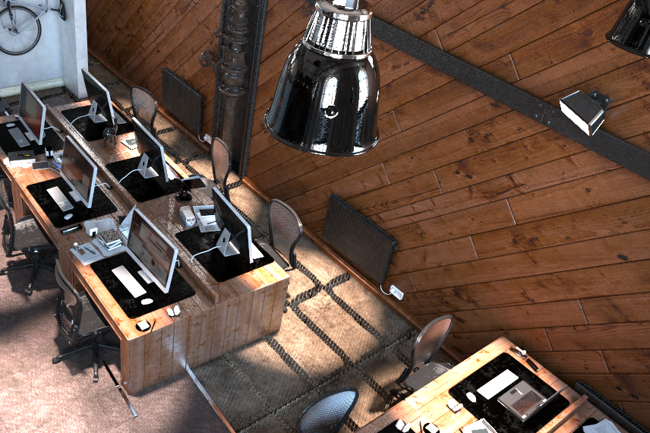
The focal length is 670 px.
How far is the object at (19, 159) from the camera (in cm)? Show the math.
Edge pixels: (4, 160), (35, 158)
True span ~ 35.6 cm
Apparent span = sqrt((35 - 4)**2 + (160 - 158)**2) = 31 px
Depth = focal length * true span / apparent span = 670 * 35.6 / 31 = 769.4 cm
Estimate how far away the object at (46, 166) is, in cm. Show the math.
Edge pixels: (32, 164), (60, 167)
True span ~ 32.3 cm
Apparent span = sqrt((60 - 32)**2 + (167 - 164)**2) = 28 px
Depth = focal length * true span / apparent span = 670 * 32.3 / 28 = 772.9 cm
